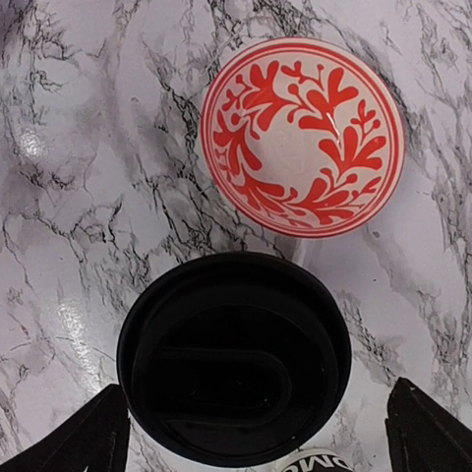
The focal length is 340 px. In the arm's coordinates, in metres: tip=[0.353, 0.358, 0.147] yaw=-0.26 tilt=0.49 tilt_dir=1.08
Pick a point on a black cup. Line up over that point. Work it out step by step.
Black cup: at (234, 349)
Spot straight below the gripper: (254, 388)
Offset right in the image ~ -0.006 m
Offset up in the image ~ 0.015 m
Image right, in the arm's axes = (cos(yaw), sin(yaw)) = (cos(-0.26), sin(-0.26)) = (0.966, -0.257)
Image up, in the arm's axes = (-sin(yaw), cos(yaw)) = (0.257, 0.966)
Move = offset right * image right + offset up * image up = -0.006 * (0.966, -0.257) + 0.015 * (0.257, 0.966) = (-0.002, 0.016) m
New position = tip + move = (0.353, 0.358) + (-0.002, 0.016) = (0.351, 0.374) m
Distance to move = sqrt((-0.002)**2 + 0.016**2) = 0.016 m
Already lined up (within 0.02 m)? 0.016 < 0.02, so yes
